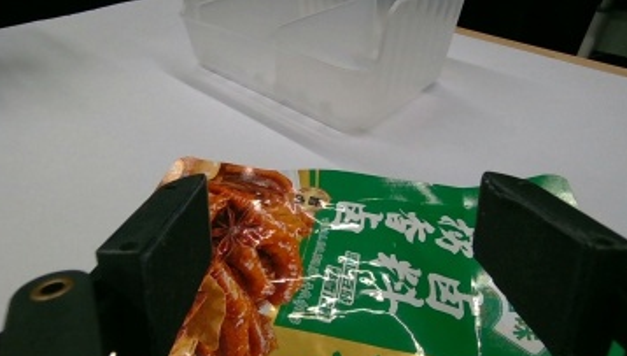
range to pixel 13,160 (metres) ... 0.264
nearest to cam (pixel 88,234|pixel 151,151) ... pixel 88,234
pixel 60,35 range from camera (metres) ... 0.447
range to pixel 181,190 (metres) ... 0.085
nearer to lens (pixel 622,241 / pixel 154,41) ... pixel 622,241
